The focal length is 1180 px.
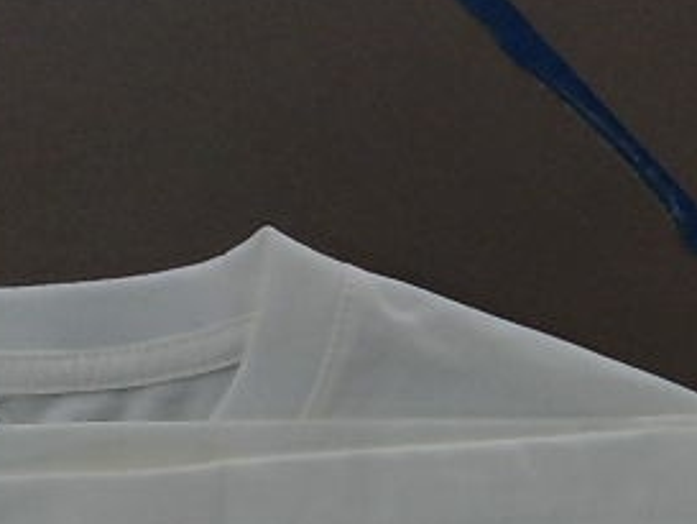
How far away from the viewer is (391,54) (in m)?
0.32

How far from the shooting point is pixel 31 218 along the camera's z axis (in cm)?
31.0

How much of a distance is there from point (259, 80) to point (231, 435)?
3.76 inches

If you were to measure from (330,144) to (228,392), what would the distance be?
0.234ft

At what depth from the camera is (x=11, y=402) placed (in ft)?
0.98

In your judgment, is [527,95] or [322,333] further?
[527,95]

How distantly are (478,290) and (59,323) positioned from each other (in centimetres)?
10.9

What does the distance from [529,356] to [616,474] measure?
3.5cm

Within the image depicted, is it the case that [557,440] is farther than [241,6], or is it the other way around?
[241,6]

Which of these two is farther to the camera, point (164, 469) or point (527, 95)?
point (527, 95)

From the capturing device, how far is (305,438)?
299mm

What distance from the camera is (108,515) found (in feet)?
0.96

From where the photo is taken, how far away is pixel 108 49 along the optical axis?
0.32 meters

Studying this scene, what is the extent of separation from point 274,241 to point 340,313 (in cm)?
2.5

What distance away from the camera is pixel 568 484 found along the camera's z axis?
0.30 meters

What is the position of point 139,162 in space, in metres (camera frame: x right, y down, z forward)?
(-0.056, -0.027, 0.314)

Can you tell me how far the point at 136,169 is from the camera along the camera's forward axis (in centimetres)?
31.4

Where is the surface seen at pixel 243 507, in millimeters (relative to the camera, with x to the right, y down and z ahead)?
(-26, 62, 295)

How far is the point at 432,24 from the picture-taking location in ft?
1.06

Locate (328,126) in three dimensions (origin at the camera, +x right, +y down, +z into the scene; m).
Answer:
(-0.006, -0.036, 0.319)

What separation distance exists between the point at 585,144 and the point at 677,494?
0.300 ft
